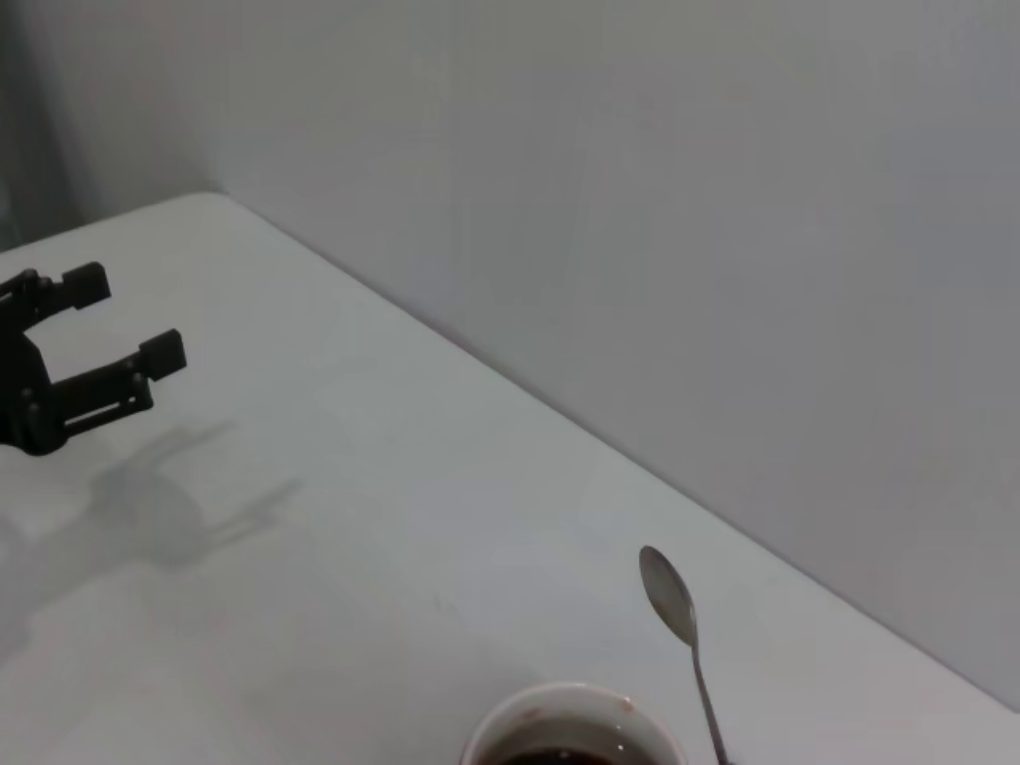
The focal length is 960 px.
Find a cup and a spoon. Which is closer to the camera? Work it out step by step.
Cup: pixel (585, 717), depth ≈ 35.9 cm
Spoon: pixel (671, 598), depth ≈ 50.3 cm
Depths: 35.9 < 50.3
Closer: cup
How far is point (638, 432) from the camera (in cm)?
57.2
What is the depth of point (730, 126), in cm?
42.5
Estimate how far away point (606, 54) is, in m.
0.460
